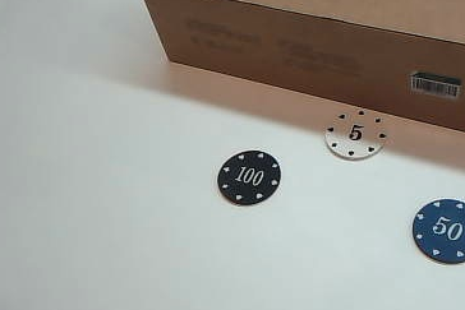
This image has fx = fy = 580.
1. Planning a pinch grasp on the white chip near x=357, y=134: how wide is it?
I'd estimate 0.036m.
